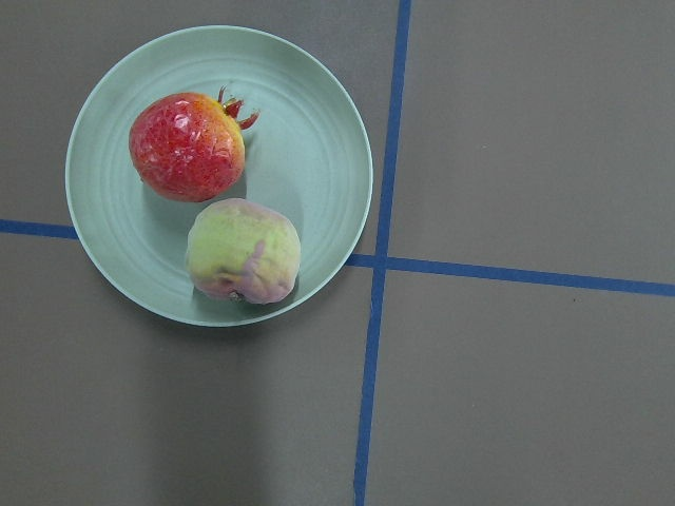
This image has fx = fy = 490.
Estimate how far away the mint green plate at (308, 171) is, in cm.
36.7
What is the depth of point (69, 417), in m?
0.374
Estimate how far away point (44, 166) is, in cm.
38.5
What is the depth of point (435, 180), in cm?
40.1
